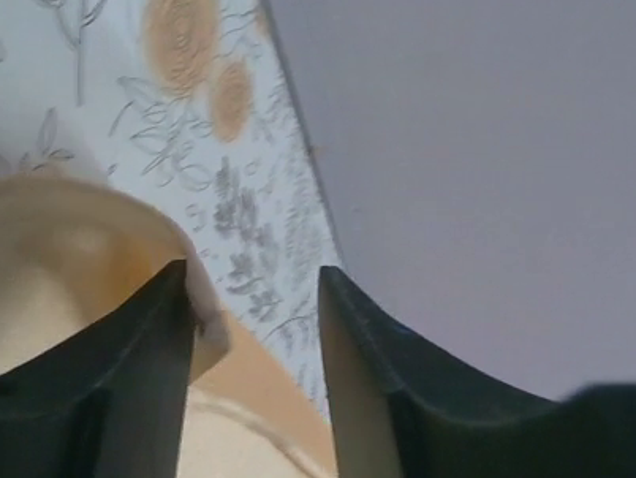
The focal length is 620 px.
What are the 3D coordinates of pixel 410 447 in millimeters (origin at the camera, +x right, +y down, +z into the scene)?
(9, 20, 63)

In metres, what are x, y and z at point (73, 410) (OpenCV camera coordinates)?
(-0.025, 0.017, 0.062)

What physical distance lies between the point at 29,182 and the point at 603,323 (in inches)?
14.64

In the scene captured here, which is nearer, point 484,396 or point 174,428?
point 484,396

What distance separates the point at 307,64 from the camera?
278 mm

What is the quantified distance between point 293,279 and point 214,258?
0.093 m

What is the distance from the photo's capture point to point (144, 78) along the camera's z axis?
0.164 m

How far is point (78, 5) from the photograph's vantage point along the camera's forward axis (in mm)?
134

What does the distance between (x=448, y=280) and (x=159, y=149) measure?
0.948ft

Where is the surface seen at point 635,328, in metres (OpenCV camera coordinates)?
(0.192, 0.054, 0.398)

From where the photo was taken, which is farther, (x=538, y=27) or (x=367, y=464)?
(x=538, y=27)

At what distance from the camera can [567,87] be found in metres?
0.244

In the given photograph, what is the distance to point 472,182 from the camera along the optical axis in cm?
32.0

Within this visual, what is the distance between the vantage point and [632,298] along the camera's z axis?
14.44 inches

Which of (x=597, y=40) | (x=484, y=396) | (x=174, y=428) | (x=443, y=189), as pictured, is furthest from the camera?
(x=443, y=189)

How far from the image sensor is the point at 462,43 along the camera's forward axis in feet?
0.790

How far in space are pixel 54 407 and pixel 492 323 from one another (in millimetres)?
434

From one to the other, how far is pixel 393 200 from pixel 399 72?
0.348 ft

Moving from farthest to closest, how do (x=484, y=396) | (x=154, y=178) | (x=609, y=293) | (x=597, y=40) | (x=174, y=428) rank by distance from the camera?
(x=609, y=293) > (x=597, y=40) > (x=154, y=178) > (x=174, y=428) > (x=484, y=396)

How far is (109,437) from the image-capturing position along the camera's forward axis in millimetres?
68

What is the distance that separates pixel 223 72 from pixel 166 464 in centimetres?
13.2

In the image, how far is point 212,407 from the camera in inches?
10.27

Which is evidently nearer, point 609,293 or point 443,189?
point 443,189
